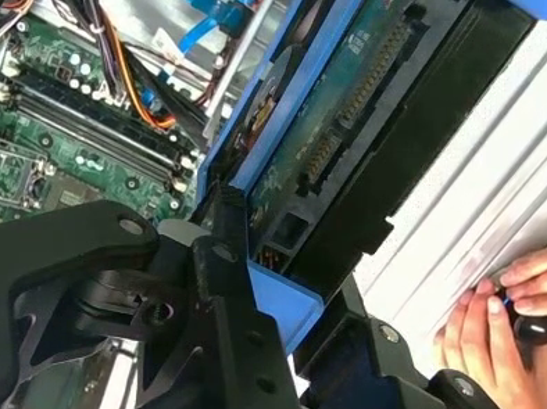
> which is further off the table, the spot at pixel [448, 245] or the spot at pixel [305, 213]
the spot at pixel [305, 213]
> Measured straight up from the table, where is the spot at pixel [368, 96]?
325mm
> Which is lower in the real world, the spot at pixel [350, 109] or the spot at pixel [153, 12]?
the spot at pixel [153, 12]
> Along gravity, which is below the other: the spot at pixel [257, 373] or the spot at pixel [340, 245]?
the spot at pixel [340, 245]
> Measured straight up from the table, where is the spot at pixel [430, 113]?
329mm
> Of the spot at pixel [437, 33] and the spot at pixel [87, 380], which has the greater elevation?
the spot at pixel [437, 33]
